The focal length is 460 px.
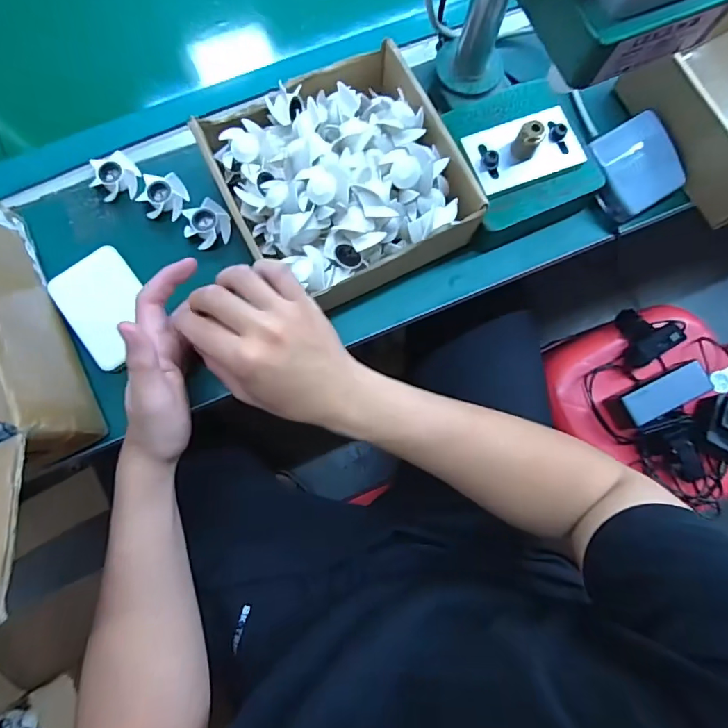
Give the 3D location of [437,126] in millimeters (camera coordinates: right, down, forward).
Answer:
(64, -206, 401)

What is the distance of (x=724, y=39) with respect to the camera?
528 millimetres

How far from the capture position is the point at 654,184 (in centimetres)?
44.6

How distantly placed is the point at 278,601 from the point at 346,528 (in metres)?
0.111

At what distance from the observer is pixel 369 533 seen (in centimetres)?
52.6

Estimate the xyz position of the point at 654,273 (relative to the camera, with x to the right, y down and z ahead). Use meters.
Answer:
(0.757, -0.236, 1.205)

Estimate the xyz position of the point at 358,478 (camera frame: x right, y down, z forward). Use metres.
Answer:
(-0.014, 0.271, 1.098)

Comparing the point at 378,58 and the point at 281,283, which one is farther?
the point at 378,58

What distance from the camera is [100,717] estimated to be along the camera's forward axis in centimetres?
33.9

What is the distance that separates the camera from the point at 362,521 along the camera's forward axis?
55.9cm

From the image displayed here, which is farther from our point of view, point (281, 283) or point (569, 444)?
point (569, 444)

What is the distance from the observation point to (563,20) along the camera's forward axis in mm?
260

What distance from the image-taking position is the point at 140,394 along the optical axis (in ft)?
1.052

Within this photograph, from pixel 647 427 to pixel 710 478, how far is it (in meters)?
0.111

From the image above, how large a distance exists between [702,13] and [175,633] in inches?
21.07

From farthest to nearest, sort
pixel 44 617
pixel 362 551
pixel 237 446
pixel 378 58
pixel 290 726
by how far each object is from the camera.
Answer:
pixel 44 617 > pixel 237 446 > pixel 362 551 > pixel 378 58 > pixel 290 726

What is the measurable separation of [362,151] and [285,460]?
784 millimetres

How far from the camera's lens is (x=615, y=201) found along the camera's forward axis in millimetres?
450

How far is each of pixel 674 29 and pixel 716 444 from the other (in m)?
0.574

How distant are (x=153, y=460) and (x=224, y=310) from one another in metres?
0.127

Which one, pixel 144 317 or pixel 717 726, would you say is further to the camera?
pixel 144 317

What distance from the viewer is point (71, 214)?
1.466 ft

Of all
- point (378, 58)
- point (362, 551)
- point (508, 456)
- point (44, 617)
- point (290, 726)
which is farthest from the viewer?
point (44, 617)
